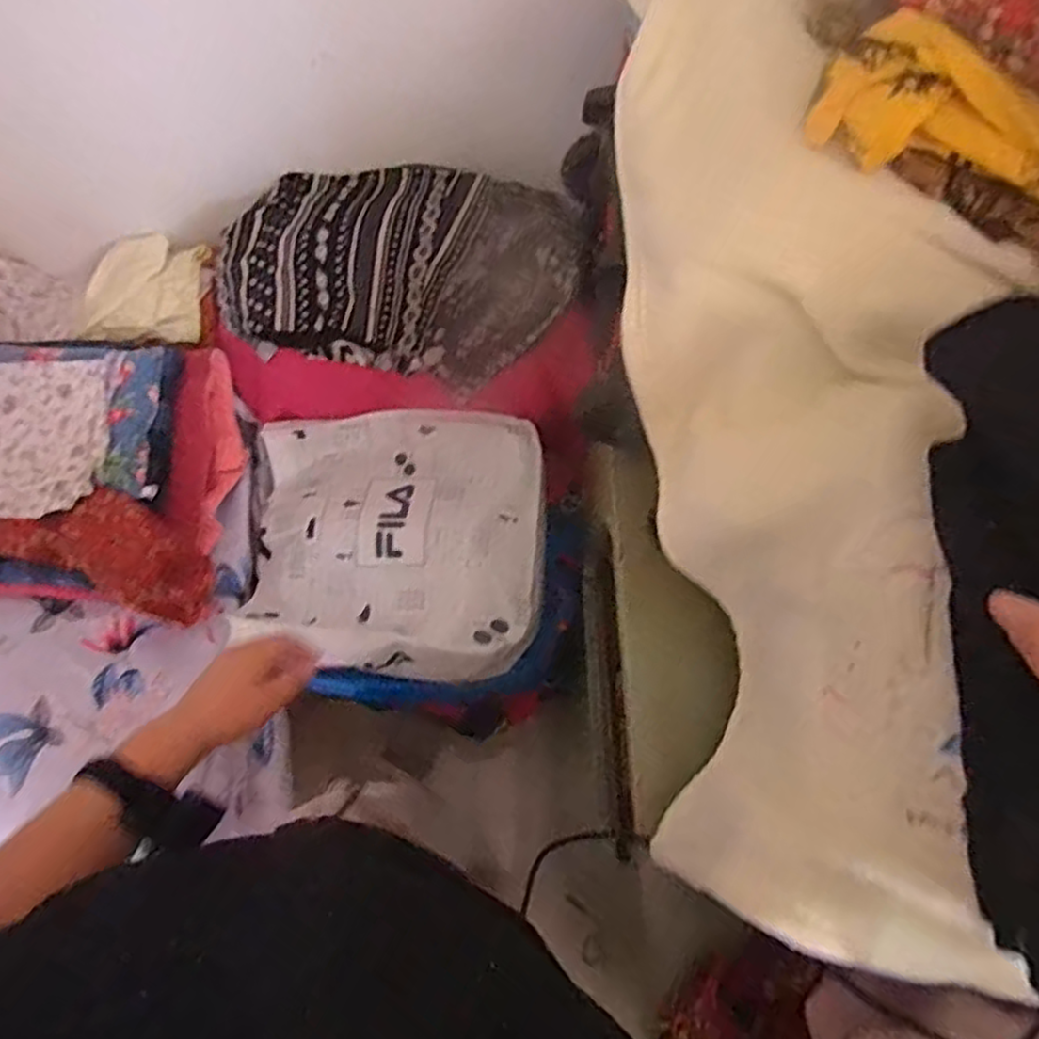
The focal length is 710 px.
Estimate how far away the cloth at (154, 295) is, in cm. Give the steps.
Edges: (84, 288), (209, 288)
Physical size ~ 19.0 cm
Apparent size = 209 - 84 = 125 px
Depth = focal length * physical size / apparent size = 710 * 19.0 / 125 = 107.9 cm
